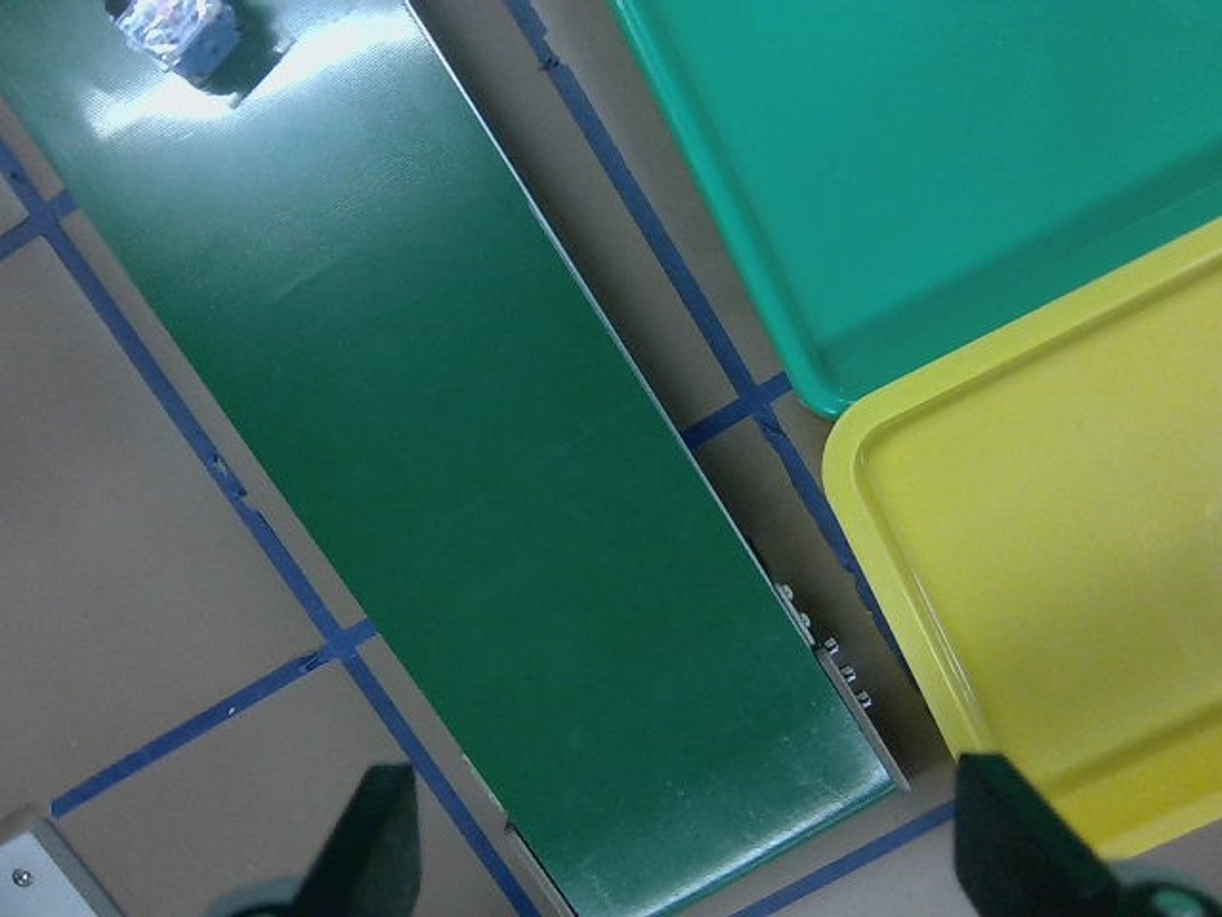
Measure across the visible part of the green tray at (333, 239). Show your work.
Real size ≈ 14.5 cm
Opposite edges: (292, 504), (585, 297)
Size in the image = √((585 − 292)² + (504 − 297)²) = 359 px
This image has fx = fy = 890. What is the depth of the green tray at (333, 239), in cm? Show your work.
Distance from the camera = focal length × real size / size in the image = 890 × 14.5 / 359 = 35.9 cm
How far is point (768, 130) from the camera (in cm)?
39.8
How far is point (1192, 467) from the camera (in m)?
0.422
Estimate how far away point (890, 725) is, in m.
0.449
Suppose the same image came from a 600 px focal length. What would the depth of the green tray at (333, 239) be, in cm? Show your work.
Distance from the camera = focal length × real size / size in the image = 600 × 14.5 / 359 = 24.2 cm
